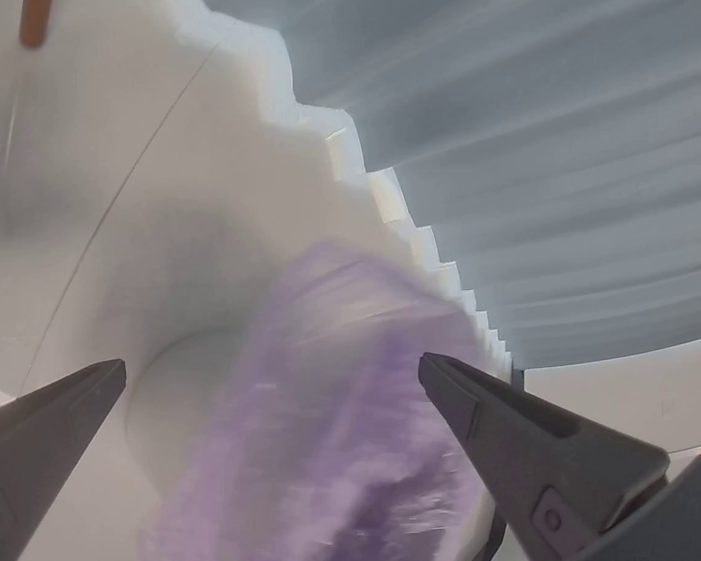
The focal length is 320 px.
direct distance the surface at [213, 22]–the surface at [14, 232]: 41 centimetres
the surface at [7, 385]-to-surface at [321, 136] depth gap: 38 centimetres
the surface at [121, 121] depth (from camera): 24 centimetres
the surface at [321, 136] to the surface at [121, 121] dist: 37 centimetres
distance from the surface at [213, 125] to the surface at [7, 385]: 36 centimetres
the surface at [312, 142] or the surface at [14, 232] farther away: the surface at [312, 142]
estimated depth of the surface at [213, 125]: 34 centimetres
